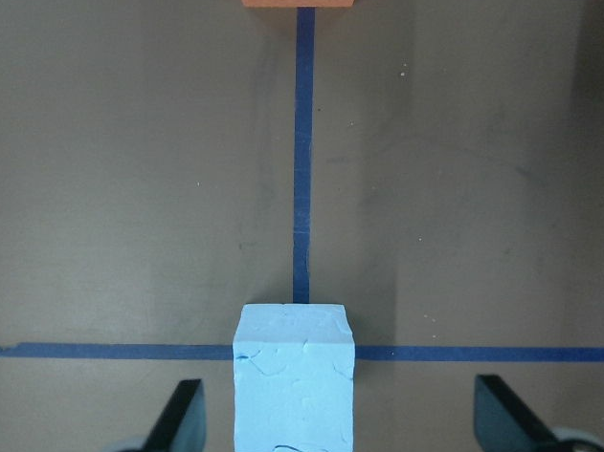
please estimate depth for the spot at pixel column 321, row 174
[mm] Roughly is fine.
The spot at pixel column 321, row 174 sits about 259 millimetres away.
What depth would a depth sensor at the camera report for the spot at pixel column 587, row 135? [mm] Roughly is fine.
The spot at pixel column 587, row 135 sits about 255 millimetres away.
Depth of the spot at pixel column 105, row 193 from the viewer? [mm] Roughly is fine.
I'd estimate 261 millimetres.
Estimate the distance that separates the spot at pixel column 70, row 268 and the spot at pixel column 227, row 69. [mm] Roughly is fine.
Straight line: 151 millimetres.
Is the spot at pixel column 509, row 395 more in the foreground than the spot at pixel column 201, row 180?
yes
Depth of the spot at pixel column 227, row 69 from the viewer? [mm] Roughly is fine.
Looks like 249 millimetres.
What depth would a depth sensor at the camera report for the spot at pixel column 70, row 268? [mm] Roughly is fine.
Depth: 268 millimetres.
